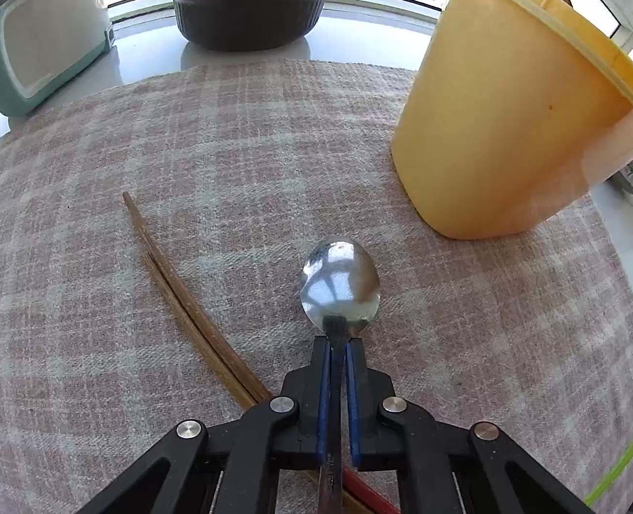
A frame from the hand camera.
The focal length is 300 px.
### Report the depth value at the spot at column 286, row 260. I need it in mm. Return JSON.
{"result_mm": 144}

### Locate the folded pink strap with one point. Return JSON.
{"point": null}

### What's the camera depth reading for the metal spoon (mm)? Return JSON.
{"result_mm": 128}

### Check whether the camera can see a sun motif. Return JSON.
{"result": false}

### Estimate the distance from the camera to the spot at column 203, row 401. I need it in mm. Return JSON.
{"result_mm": 110}

